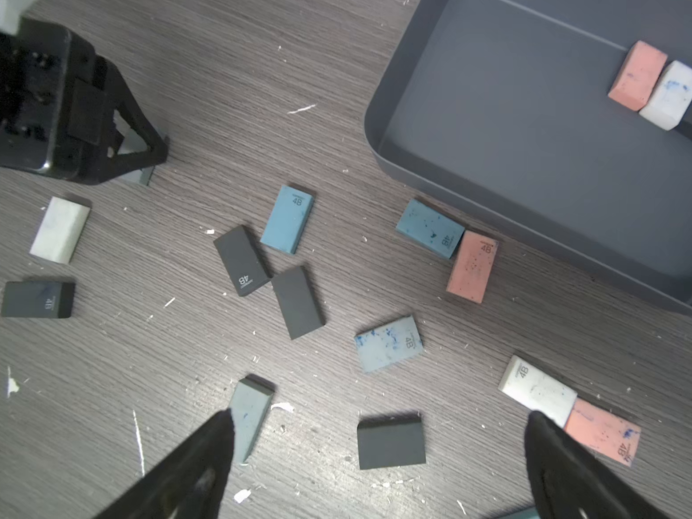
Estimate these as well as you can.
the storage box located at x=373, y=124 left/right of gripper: Left.
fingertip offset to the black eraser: Right 0.2 cm, down 10.4 cm, forward 6.4 cm.
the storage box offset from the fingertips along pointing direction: 16.6 cm.
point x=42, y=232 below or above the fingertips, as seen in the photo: Above.
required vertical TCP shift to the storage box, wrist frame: Up 6.9 cm.
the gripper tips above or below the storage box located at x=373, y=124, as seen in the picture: Below.
